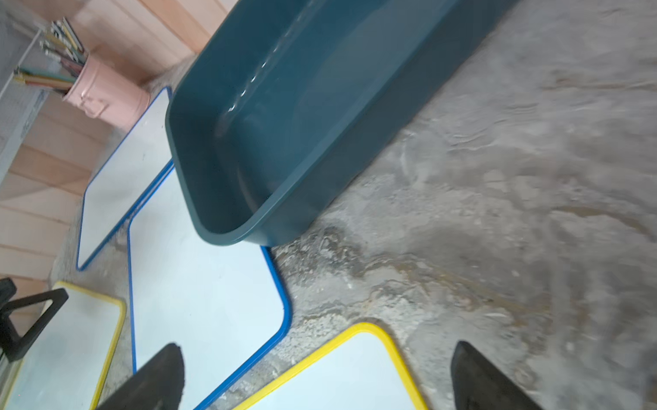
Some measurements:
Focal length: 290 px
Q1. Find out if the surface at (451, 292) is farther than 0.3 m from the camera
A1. no

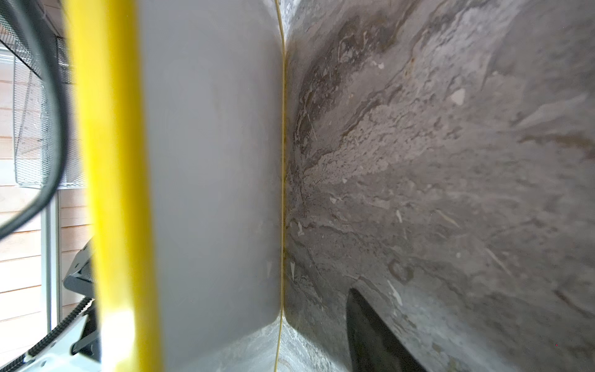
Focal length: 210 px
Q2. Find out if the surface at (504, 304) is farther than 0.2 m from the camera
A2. no

